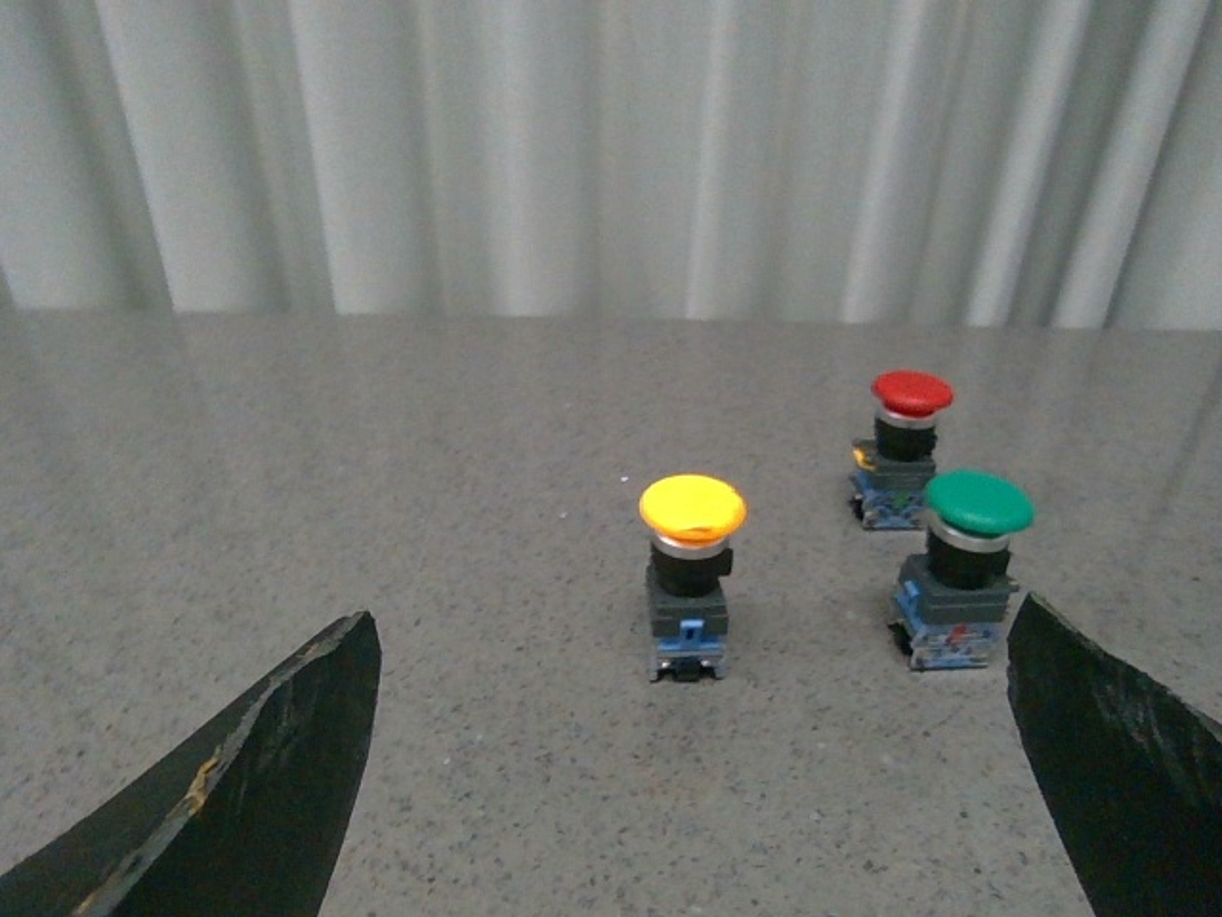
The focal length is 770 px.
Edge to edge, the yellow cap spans 0.037 m.
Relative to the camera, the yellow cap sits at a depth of 0.273 m.
